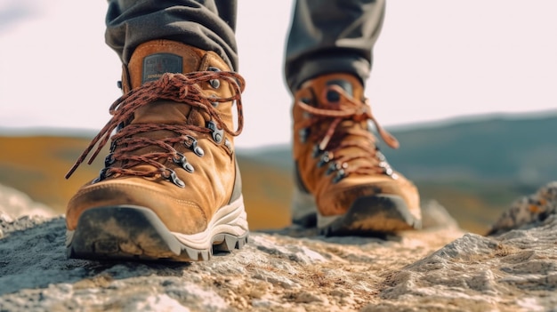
### I'm curious how wide the brown leather boot at 165,163 is.
(1) 690 mm
(2) 235 mm
(3) 403 mm
(4) 137 mm
4

### the boot tongue at 155,69, width
(1) 45 mm
(2) 233 mm
(3) 77 mm
(4) 134 mm
3

### Roughly how long would you say the leather tongue patch at 160,66 is?
(1) 37 mm
(2) 19 mm
1

